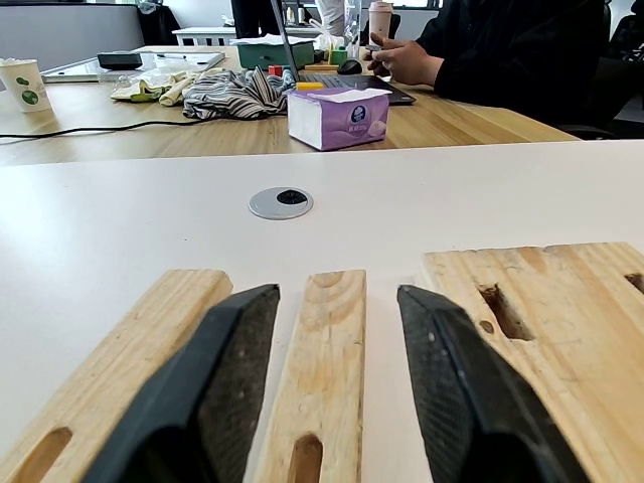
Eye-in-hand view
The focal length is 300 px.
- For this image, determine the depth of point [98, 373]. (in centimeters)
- Roughly 12.9 cm.
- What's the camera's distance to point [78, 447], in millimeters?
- The camera is 108 mm from point [78, 447].
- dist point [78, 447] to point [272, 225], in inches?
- Approximately 7.4 in.
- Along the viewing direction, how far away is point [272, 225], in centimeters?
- Close to 26.1 cm.
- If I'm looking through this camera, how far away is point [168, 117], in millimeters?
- Looks like 560 mm.
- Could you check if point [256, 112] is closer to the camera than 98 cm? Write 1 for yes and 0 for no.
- 1
